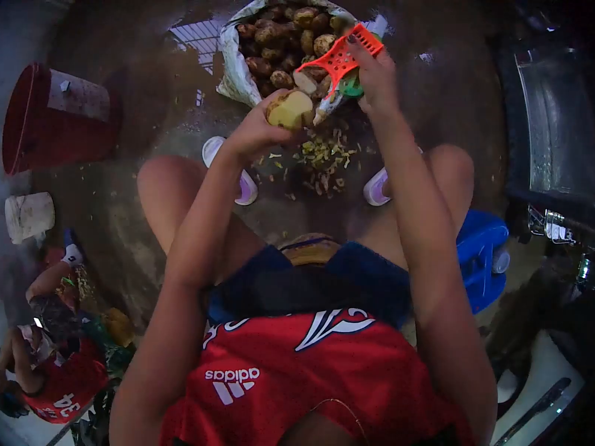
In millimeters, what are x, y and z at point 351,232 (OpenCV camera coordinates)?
(188, 33, 783)

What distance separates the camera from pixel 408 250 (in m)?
0.30

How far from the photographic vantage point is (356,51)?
0.749ft

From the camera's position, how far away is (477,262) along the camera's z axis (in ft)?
1.55

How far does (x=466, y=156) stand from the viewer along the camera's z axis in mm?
282

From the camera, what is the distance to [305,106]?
0.26 meters

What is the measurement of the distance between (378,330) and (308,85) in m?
0.31

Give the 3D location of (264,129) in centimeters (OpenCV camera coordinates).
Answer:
(-3.9, -11.7, 27.0)

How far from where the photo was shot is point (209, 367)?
0.597ft

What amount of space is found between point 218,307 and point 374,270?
0.817 feet

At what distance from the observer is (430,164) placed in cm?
29.8

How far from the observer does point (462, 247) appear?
0.48 m

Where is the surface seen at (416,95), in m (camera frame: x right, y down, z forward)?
(0.466, -0.478, 0.690)

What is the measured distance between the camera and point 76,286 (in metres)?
0.90

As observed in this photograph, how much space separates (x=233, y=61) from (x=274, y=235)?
23.11 inches
